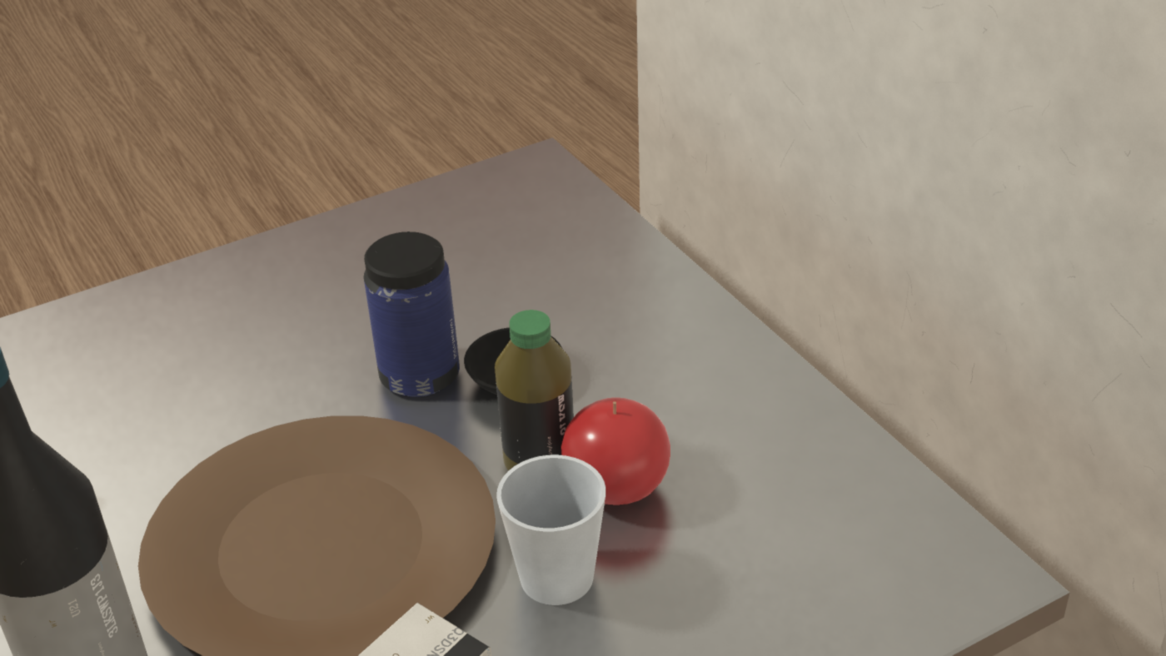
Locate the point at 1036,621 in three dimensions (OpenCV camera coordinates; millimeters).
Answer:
(316, 205, 1051)

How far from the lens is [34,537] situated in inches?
33.80

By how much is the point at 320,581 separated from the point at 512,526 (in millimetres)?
164

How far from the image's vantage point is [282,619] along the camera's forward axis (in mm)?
1052

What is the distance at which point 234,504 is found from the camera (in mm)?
1141

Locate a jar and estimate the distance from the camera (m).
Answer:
(411, 314), 1.184 m

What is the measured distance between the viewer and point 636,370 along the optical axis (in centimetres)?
126.0

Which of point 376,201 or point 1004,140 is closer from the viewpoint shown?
point 1004,140

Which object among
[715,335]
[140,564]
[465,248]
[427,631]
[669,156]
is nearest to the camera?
[427,631]

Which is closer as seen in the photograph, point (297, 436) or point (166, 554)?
point (166, 554)

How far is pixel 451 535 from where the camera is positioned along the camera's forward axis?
3.613 feet

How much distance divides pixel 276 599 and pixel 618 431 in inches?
10.67

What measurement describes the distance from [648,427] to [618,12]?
9.054 ft

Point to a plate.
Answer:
[315,538]

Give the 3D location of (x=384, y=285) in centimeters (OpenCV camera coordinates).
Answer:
(-15.5, -3.3, 117.3)

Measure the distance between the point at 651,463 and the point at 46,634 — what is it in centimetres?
42.8

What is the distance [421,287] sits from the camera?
46.34 inches

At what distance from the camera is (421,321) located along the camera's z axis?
1.19m

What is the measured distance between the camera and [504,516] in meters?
1.01
